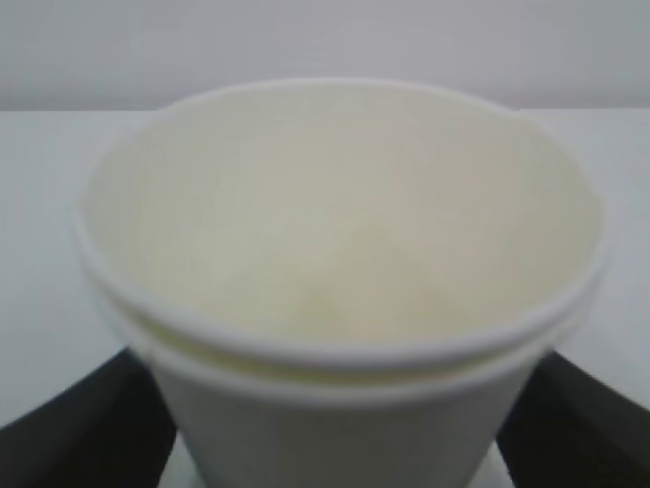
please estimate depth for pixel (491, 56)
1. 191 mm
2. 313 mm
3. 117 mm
2

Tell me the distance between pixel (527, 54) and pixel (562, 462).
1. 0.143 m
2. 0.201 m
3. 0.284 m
3

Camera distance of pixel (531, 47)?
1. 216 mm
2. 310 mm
2

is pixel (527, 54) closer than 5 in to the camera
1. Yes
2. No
2

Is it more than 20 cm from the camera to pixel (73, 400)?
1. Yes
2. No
2

